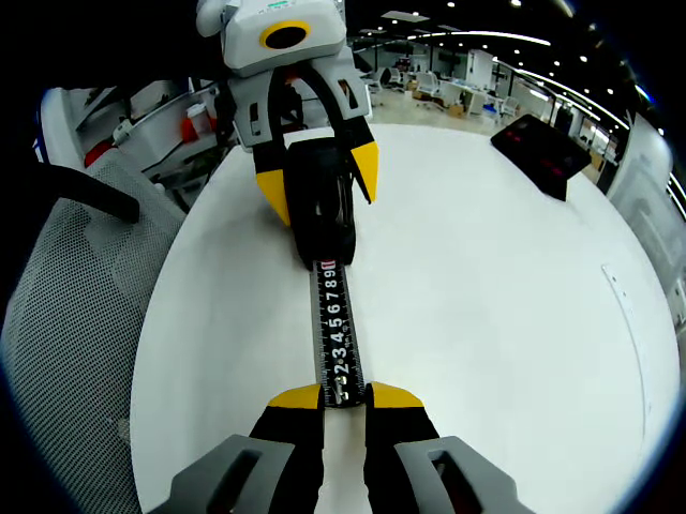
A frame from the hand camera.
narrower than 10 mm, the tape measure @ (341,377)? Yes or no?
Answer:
No
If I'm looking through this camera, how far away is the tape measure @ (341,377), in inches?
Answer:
The camera is 4.5 in from the tape measure @ (341,377).
